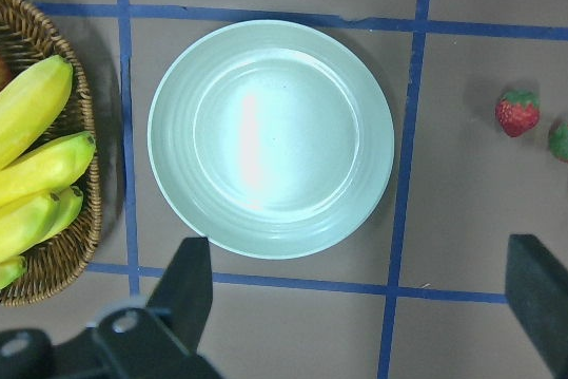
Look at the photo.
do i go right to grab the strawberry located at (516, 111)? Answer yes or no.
yes
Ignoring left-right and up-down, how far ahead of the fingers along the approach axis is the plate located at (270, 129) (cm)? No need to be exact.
25 centimeters
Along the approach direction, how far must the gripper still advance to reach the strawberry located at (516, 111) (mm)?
224 millimeters
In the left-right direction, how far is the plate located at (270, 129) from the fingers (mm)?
left 60 millimeters
